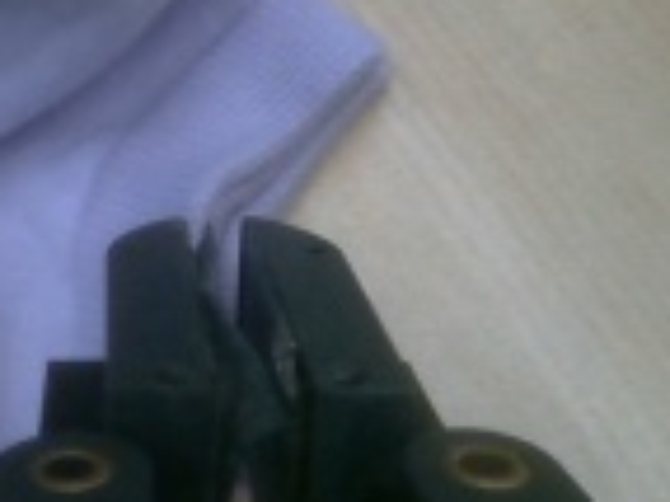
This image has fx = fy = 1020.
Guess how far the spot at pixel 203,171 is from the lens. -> 0.113 m.
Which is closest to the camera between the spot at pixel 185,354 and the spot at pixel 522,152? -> The spot at pixel 185,354.
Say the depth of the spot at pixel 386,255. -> 0.132 m.
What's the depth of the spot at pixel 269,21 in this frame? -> 0.134 m.
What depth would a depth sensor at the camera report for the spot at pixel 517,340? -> 0.130 m.
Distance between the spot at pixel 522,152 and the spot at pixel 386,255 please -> 0.022 m.
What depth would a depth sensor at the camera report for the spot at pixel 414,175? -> 0.136 m.
